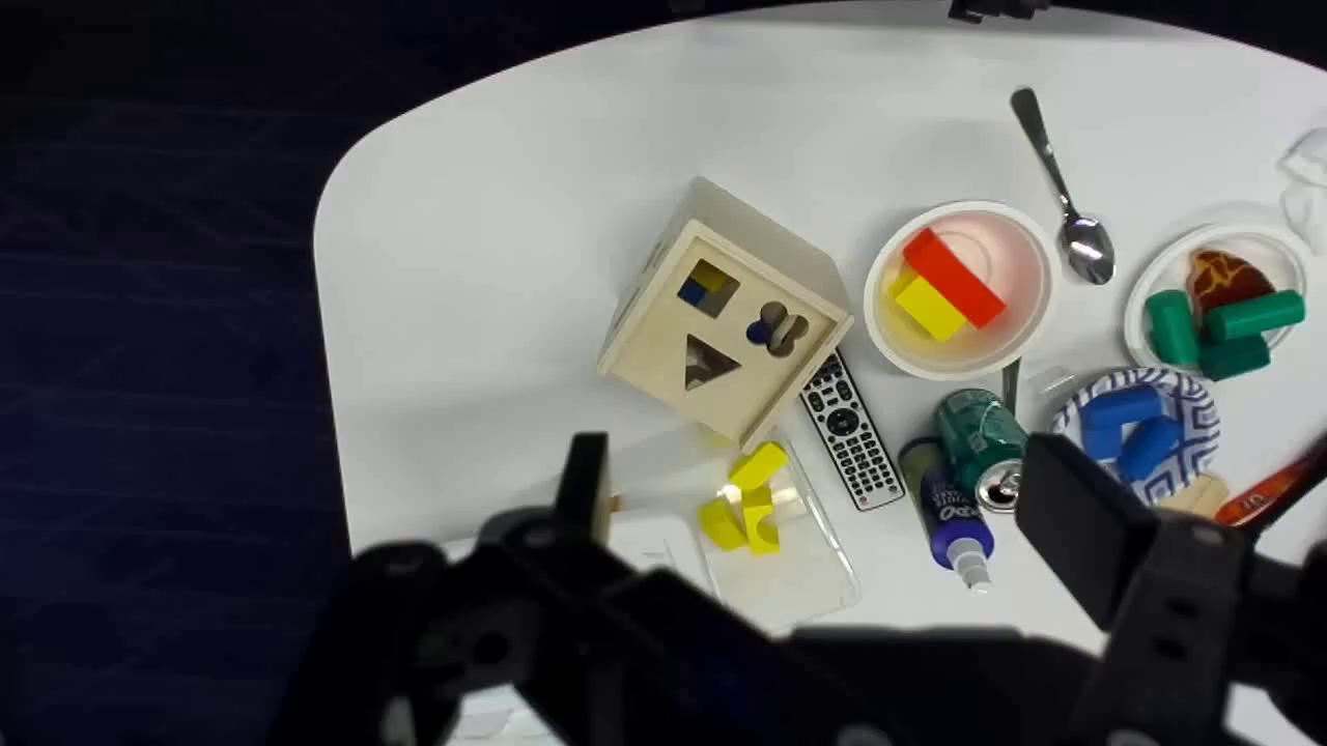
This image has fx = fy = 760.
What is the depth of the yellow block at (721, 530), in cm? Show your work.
True size ≈ 5.7 cm
Edge pixels: (708, 503), (732, 550)
Size in pixels = √((732 − 708)² + (550 − 503)²) = 53 px
Depth = focal length × true size / size in pixels = 760 × 5.7 / 53 = 81.7 cm
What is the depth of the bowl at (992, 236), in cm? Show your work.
True size ≈ 16.1 cm
Edge pixels: (891, 361), (1032, 220)
Size in pixels = √((1032 − 891)² + (361 − 220)²) = 199 px
Depth = focal length × true size / size in pixels = 760 × 16.1 / 199 = 61.5 cm
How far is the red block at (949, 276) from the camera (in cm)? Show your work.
True size ≈ 9.5 cm
Edge pixels: (912, 239), (992, 318)
Size in pixels = √((992 − 912)² + (318 − 239)²) = 112 px
Depth = focal length × true size / size in pixels = 760 × 9.5 / 112 = 64.5 cm
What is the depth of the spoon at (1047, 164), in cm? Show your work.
True size ≈ 18.1 cm
Edge pixels: (1013, 93), (1104, 283)
Size in pixels = √((1104 − 1013)² + (283 − 93)²) = 211 px
Depth = focal length × true size / size in pixels = 760 × 18.1 / 211 = 65.2 cm
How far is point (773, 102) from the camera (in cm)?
61.4
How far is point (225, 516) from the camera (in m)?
1.844
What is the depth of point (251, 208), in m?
1.494
